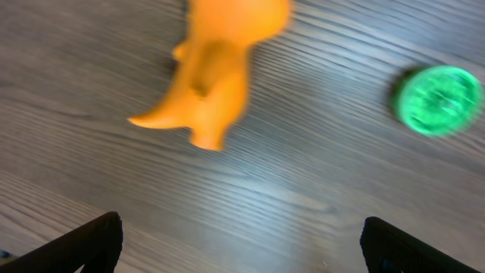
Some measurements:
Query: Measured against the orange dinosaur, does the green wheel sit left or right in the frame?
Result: right
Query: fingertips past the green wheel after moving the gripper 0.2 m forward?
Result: yes
